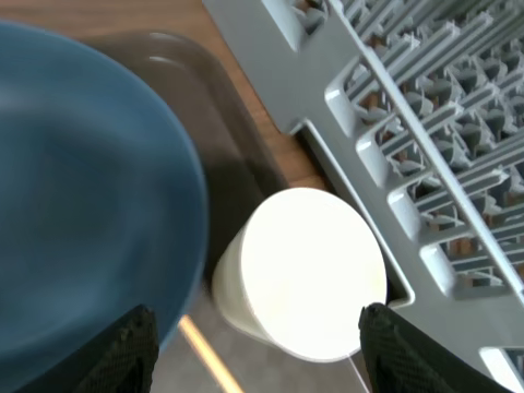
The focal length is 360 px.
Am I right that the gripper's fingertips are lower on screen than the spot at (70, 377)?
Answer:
No.
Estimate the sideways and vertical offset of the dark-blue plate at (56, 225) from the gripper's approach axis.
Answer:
It's 11.4 centimetres to the left and 3.0 centimetres down.
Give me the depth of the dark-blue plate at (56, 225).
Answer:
The depth is 20.0 centimetres.
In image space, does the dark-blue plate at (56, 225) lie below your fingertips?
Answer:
No.
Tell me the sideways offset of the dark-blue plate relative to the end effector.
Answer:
Estimate: 11.4 centimetres to the left.
